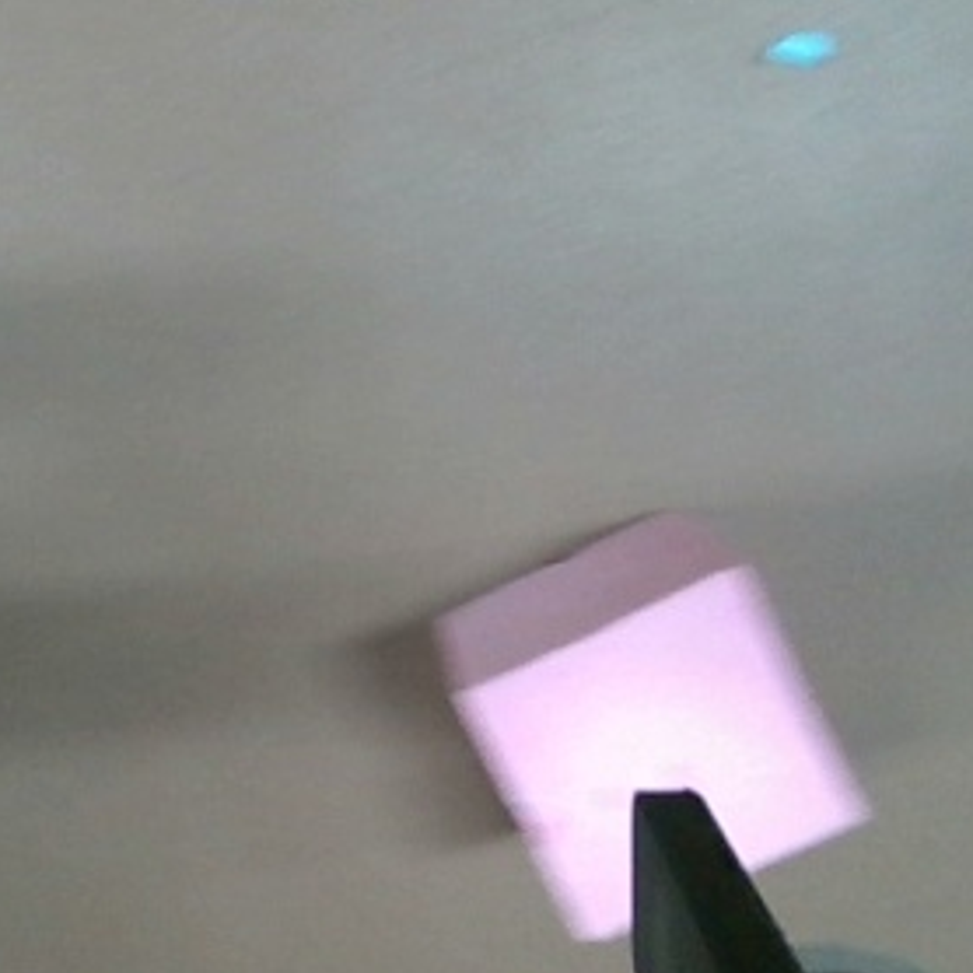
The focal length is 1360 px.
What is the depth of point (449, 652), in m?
0.303
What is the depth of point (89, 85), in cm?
32.4
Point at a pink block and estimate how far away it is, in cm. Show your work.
Position in the image: (624, 670)
Opposite edges: (501, 792), (790, 652)
Size in the image = √((790 − 501)² + (792 − 652)²) = 321 px
Real size ≈ 6.5 cm
Depth = focal length × real size / size in the image = 1360 × 6.5 / 321 = 27.5 cm
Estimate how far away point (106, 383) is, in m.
0.329
